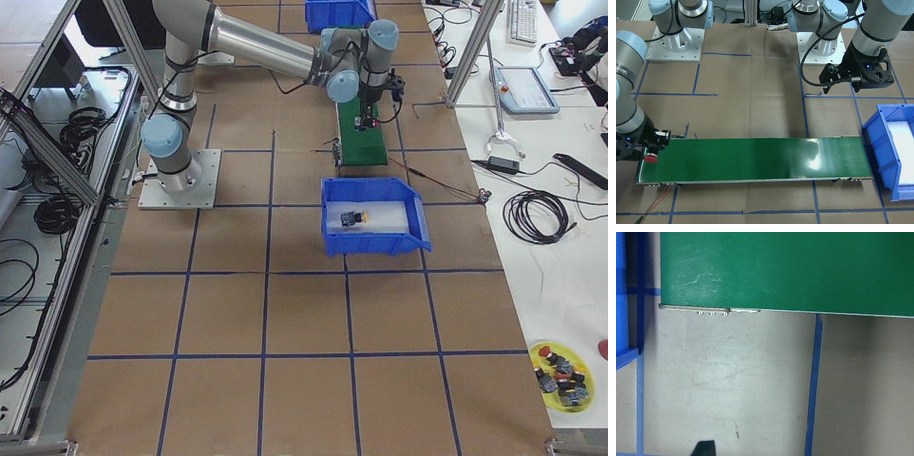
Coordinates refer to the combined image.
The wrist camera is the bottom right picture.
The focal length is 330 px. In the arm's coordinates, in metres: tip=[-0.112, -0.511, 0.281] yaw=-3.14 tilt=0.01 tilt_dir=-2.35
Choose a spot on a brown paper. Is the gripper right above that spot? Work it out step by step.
Brown paper: pixel (883, 384)
Going straight down, the gripper lands at: (802, 348)
Gap right in the image ≈ 0.112 m
Gap up in the image ≈ -0.052 m
Image right, in the arm's axes = (cos(yaw), sin(yaw)) = (cos(-3.14), sin(-3.14)) = (-1.000, -0.002)
Image up, in the arm's axes = (-sin(yaw), cos(yaw)) = (0.002, -1.000)
Move = gap right × image right + gap up × image up = 0.112 × (-1.000, -0.002) + (-0.052) × (0.002, -1.000) = (-0.112, 0.052) m
New position = tip + move = (-0.112, -0.511) + (-0.112, 0.052) = (-0.224, -0.459) m
Length of the move = √((-0.112)² + 0.052²) = 0.123 m
Lined up (within 0.02 m)? 0.123 ≥ 0.02, so no
